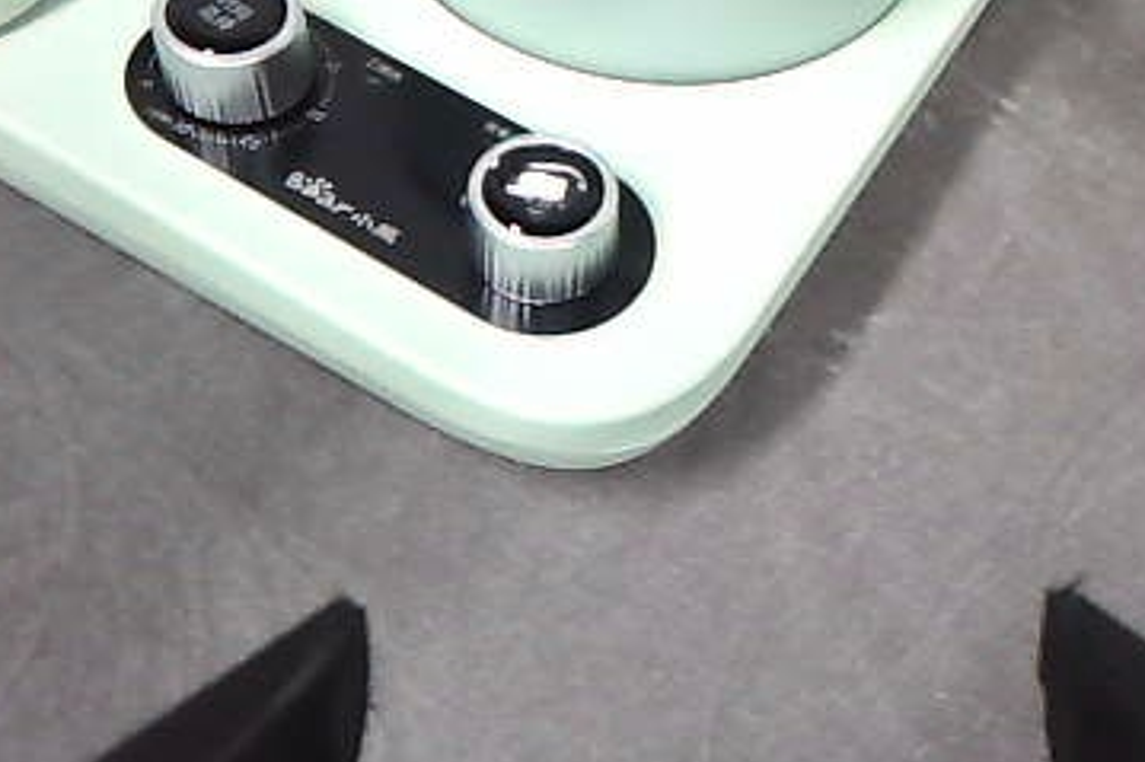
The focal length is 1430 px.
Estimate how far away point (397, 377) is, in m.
0.31
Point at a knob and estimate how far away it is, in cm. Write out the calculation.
Location: (231, 30)
Endpoints: (161, 69), (306, 21)
Apparent size = √((306 − 161)² + (69 − 21)²) = 153 px
Actual size ≈ 3.4 cm
Depth = focal length × actual size / apparent size = 1430 × 3.4 / 153 = 31.8 cm
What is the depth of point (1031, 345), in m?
0.40
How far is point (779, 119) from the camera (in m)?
0.36
